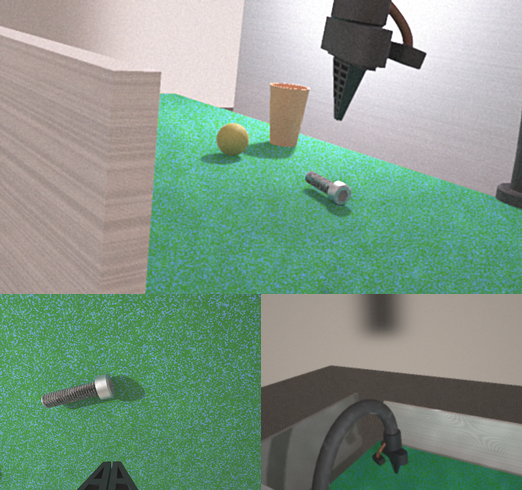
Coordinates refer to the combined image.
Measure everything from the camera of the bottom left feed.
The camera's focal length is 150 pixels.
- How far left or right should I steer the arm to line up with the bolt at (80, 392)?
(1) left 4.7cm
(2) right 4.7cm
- 1
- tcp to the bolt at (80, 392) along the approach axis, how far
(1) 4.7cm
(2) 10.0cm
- 2
